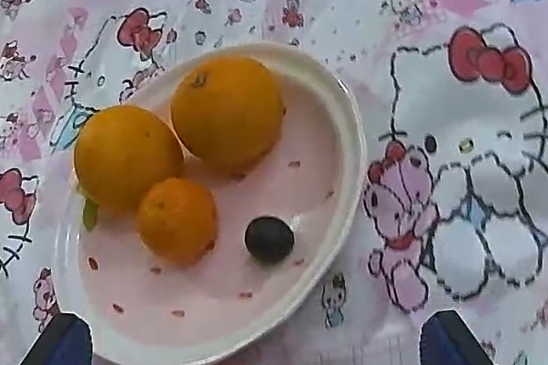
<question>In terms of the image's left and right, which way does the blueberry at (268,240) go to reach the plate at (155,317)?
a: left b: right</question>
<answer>a</answer>
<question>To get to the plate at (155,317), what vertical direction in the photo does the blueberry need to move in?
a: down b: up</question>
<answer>a</answer>
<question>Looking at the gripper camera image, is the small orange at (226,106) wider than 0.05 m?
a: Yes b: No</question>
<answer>a</answer>
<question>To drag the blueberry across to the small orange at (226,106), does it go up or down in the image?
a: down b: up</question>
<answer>b</answer>
